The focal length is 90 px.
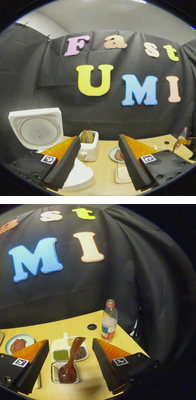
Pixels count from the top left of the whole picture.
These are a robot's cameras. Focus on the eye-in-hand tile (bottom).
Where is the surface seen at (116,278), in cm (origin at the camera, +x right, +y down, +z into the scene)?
(14.9, -20.0, 63.8)

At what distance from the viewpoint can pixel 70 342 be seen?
0.346 metres

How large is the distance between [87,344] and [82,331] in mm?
104

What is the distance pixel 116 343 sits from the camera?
35.1 centimetres

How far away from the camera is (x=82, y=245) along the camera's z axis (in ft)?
1.602

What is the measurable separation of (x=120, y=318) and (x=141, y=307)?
213 mm

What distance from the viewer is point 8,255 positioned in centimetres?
26.1

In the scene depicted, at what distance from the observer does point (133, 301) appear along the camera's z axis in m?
0.695

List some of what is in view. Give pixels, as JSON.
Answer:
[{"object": "wire chopstick holder", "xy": [56, 372]}]

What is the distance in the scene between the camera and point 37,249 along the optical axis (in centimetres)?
36.4

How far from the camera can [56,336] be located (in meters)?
0.388

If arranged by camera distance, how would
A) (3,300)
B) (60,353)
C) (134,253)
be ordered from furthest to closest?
(134,253) → (3,300) → (60,353)

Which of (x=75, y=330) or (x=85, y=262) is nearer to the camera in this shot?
(x=75, y=330)

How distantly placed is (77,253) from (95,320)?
0.505 metres

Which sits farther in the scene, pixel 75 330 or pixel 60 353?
pixel 75 330

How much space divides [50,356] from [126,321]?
65.5 cm

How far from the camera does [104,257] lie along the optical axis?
1.884 feet

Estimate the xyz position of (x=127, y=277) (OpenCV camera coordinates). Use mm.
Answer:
(244, -211, 639)
